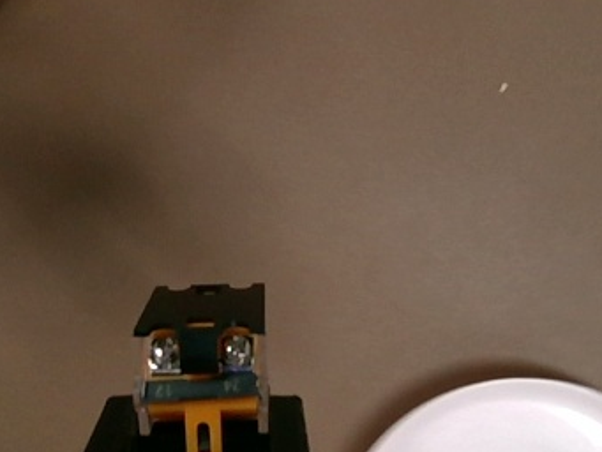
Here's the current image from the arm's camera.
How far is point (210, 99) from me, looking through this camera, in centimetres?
35.3 centimetres, roughly.
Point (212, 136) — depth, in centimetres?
Depth: 35.4 centimetres.
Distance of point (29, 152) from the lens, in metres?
Close to 0.353 metres.
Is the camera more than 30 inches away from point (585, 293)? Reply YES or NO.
NO
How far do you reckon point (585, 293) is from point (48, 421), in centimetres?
Somewhere around 28.6 centimetres.
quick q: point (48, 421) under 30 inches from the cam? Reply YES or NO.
YES
